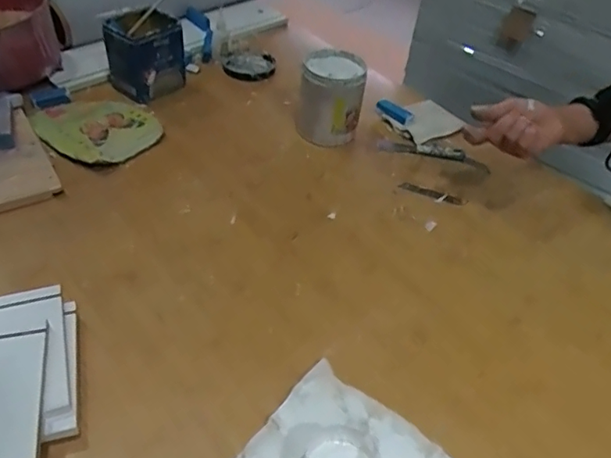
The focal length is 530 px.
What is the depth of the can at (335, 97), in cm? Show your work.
Endpoints: (338, 50), (323, 146)
True size ≈ 15.3 cm
Apparent size = √((338 - 323)² + (146 - 50)²) = 97 px
Depth = focal length · true size / apparent size = 530 · 15.3 / 97 = 83.6 cm
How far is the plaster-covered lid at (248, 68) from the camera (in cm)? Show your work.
Endpoints: (222, 66), (275, 66)
True size ≈ 10.1 cm
Apparent size = 275 - 222 = 53 px
Depth = focal length · true size / apparent size = 530 · 10.1 / 53 = 101.0 cm
